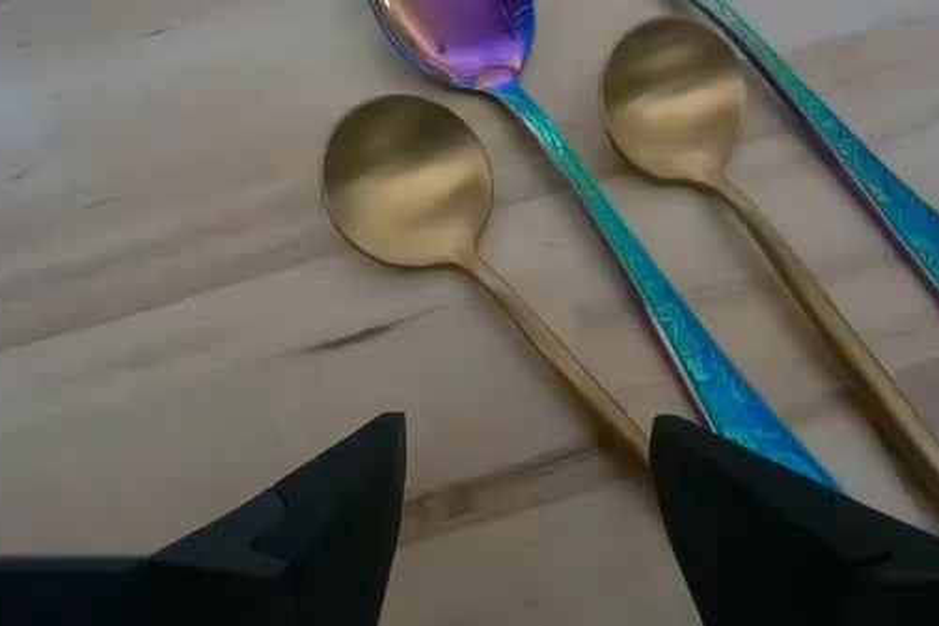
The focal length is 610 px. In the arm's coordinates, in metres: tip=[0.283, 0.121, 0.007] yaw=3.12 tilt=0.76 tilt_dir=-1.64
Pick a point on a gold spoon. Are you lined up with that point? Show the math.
Gold spoon: pixel (407, 177)
Going straight down, the gripper lands at: (531, 459)
Offset right in the image ≈ -0.026 m
Offset up in the image ≈ 0.059 m
Image right, in the arm's axes = (cos(yaw), sin(yaw)) = (cos(3.12), sin(3.12)) = (-1.000, 0.022)
Image up, in the arm's axes = (-sin(yaw), cos(yaw)) = (-0.022, -1.000)
Move = offset right × image right + offset up × image up = -0.026 × (-1.000, 0.022) + 0.059 × (-0.022, -1.000) = (0.025, -0.060) m
New position = tip + move = (0.283, 0.121) + (0.025, -0.060) = (0.308, 0.061) m
Length of the move = √(0.025² + (-0.060)²) = 0.065 m
Lined up (within 0.02 m)? 0.065 ≥ 0.02, so no
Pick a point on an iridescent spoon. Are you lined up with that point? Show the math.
Iridescent spoon: pixel (464, 38)
Going straight down, the gripper lands at: (531, 459)
Offset right in the image ≈ -0.014 m
Offset up in the image ≈ 0.101 m
Image right, in the arm's axes = (cos(yaw), sin(yaw)) = (cos(3.12), sin(3.12)) = (-1.000, 0.022)
Image up, in the arm's axes = (-sin(yaw), cos(yaw)) = (-0.022, -1.000)
Move = offset right × image right + offset up × image up = -0.014 × (-1.000, 0.022) + 0.101 × (-0.022, -1.000) = (0.012, -0.101) m
New position = tip + move = (0.283, 0.121) + (0.012, -0.101) = (0.295, 0.020) m
Length of the move = √(0.012² + (-0.101)²) = 0.102 m
Lined up (within 0.02 m)? 0.102 ≥ 0.02, so no
